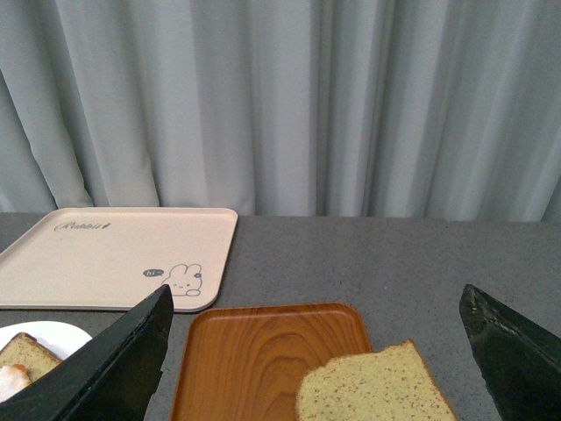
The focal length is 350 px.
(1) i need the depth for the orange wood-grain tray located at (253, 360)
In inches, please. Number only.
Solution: 15.8
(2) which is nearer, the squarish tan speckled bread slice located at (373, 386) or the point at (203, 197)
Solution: squarish tan speckled bread slice located at (373, 386)
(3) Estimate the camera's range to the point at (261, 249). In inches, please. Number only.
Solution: 23.4
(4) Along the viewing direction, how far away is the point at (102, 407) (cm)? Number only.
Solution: 6.8
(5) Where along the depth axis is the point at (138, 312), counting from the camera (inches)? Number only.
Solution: 3.3
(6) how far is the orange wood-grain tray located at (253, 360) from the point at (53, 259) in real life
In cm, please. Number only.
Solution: 39.3
